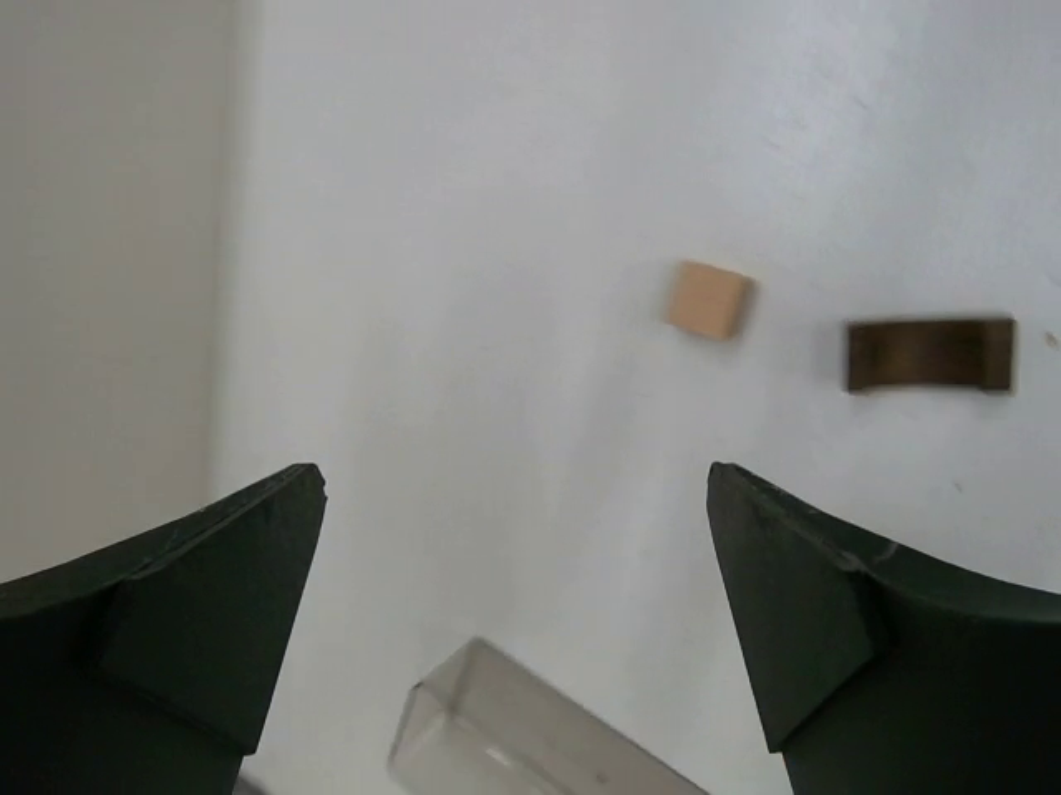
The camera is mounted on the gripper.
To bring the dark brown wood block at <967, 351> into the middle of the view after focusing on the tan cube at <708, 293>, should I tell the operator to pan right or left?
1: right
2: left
1
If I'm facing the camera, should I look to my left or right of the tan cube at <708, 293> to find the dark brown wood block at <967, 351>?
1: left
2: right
1
